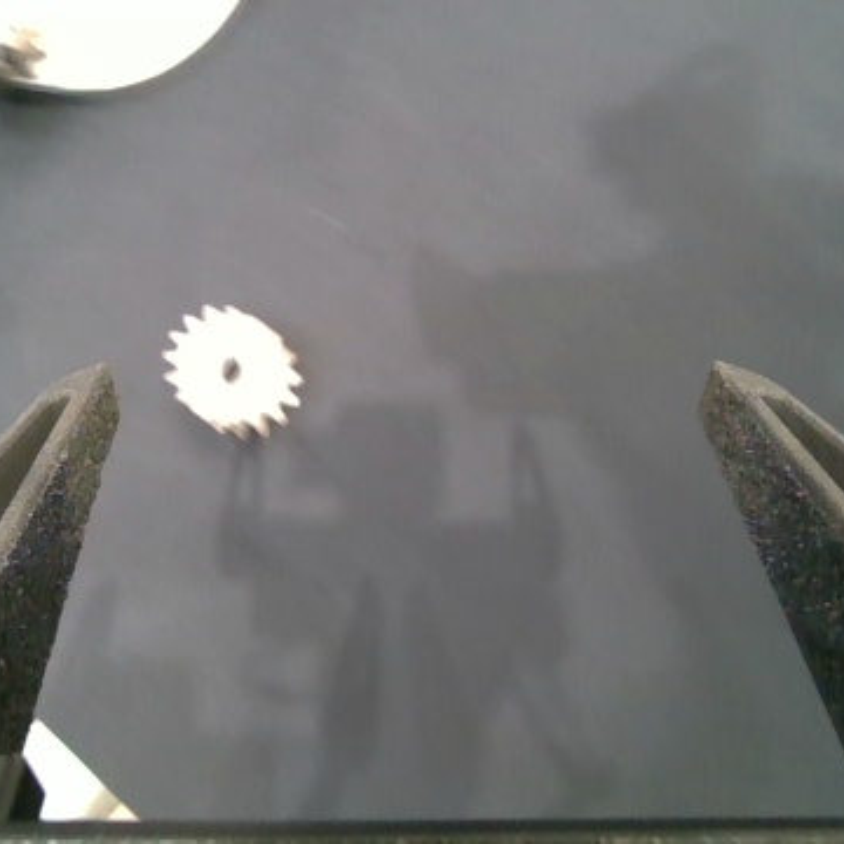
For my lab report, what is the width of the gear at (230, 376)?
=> 4.9 centimeters
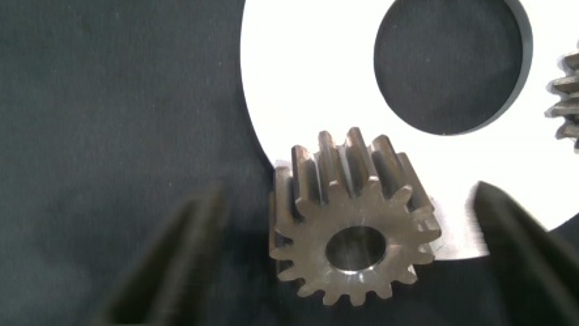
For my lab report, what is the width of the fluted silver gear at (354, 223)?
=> 4.1 centimeters
